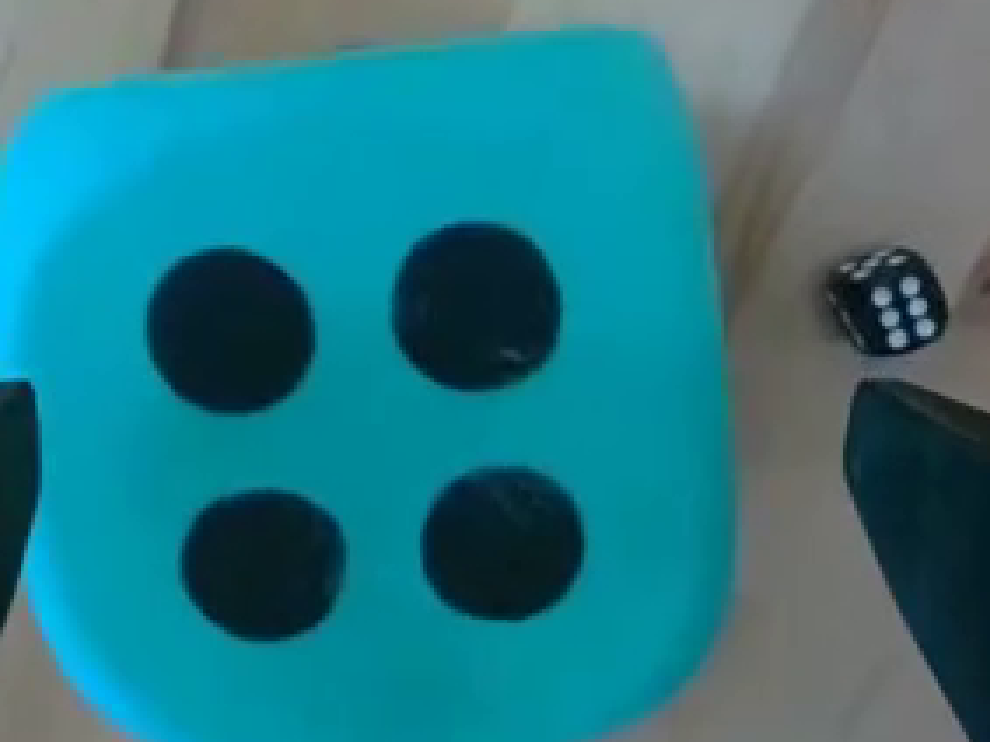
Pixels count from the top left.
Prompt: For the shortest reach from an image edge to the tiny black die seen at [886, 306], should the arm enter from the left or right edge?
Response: right

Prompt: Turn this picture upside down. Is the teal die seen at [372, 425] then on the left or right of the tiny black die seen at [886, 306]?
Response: right

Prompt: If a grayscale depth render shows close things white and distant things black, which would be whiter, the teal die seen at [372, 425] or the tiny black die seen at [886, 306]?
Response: the teal die

